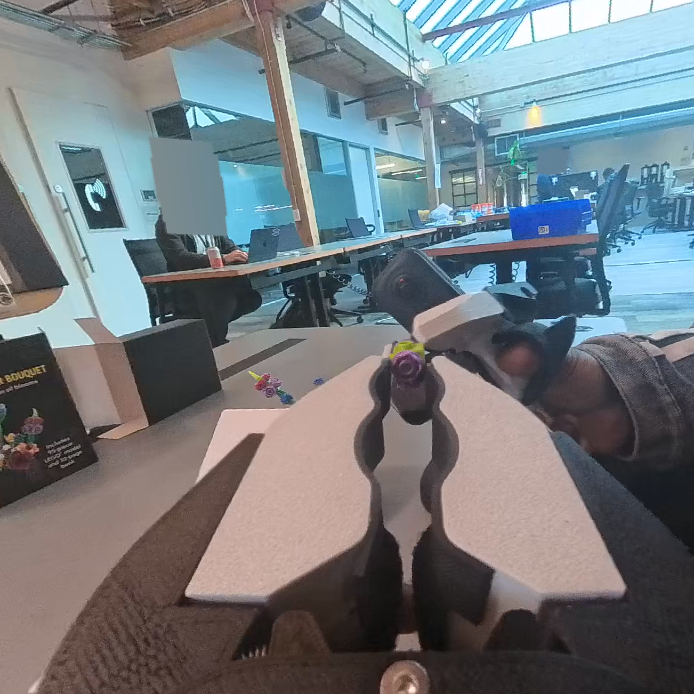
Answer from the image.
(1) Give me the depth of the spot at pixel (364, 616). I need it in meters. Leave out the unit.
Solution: 0.201
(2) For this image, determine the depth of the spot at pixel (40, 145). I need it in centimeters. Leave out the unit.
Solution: 479.3
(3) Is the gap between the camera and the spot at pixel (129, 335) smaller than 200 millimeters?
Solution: No.
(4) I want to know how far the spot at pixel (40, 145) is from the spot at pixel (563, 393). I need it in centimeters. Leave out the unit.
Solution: 573.2
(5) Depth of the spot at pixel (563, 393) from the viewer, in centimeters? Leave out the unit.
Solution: 23.4
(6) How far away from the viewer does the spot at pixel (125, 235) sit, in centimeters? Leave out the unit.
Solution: 539.8
